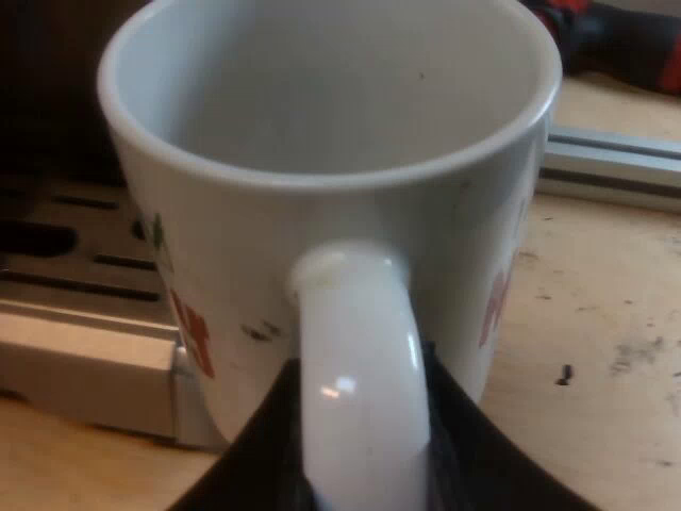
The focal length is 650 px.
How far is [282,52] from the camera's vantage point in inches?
5.86

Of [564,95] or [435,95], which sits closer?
[435,95]

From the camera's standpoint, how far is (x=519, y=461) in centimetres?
7.0

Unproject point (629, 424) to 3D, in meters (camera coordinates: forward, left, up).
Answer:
(0.296, -0.126, -0.071)

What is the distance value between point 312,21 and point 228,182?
0.07 m

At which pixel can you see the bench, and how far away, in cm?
[608, 351], 32.5 cm

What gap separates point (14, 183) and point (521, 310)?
0.862ft

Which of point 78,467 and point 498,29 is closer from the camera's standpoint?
point 498,29

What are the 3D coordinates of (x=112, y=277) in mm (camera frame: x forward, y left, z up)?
(277, 101, -4)

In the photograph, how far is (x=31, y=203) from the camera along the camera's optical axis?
1.016 ft

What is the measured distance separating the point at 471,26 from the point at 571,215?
0.28 metres

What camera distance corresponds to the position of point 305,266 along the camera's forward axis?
0.318ft

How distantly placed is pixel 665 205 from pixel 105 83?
363 mm

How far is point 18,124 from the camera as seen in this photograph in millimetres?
323

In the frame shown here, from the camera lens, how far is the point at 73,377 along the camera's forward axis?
25.4cm

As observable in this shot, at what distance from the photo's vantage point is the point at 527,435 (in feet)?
0.96

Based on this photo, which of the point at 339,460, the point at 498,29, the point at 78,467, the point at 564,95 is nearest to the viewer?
the point at 339,460

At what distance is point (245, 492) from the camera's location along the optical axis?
66 mm
